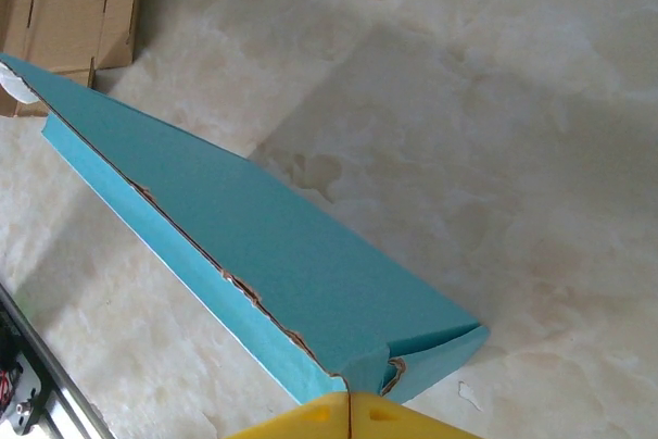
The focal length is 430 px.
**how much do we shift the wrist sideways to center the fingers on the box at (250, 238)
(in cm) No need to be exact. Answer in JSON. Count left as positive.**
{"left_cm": 3}

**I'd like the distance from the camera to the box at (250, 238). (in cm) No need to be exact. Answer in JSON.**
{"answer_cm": 15}

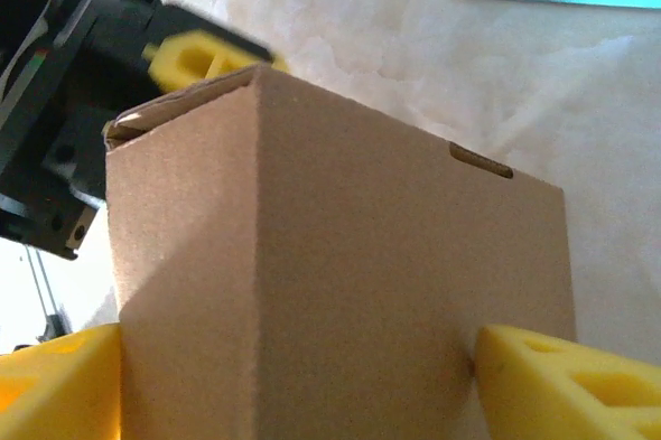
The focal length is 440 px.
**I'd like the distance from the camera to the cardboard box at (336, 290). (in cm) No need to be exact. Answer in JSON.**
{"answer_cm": 7}

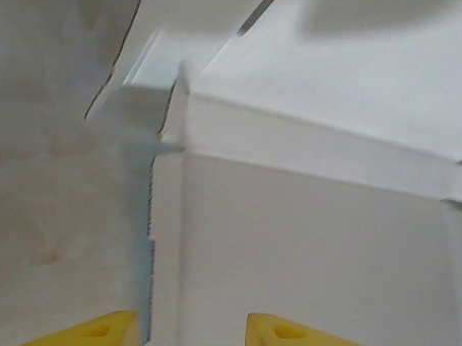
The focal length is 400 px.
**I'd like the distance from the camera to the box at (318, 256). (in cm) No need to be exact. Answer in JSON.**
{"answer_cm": 21}

